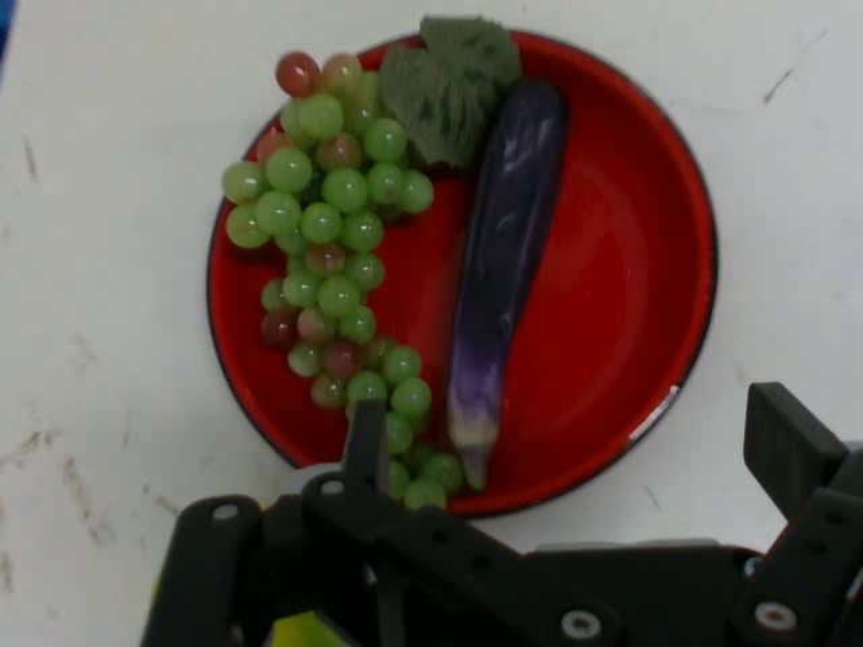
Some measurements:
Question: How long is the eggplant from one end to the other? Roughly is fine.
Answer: ~19 centimeters

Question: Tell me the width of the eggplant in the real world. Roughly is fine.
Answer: ~3 centimeters

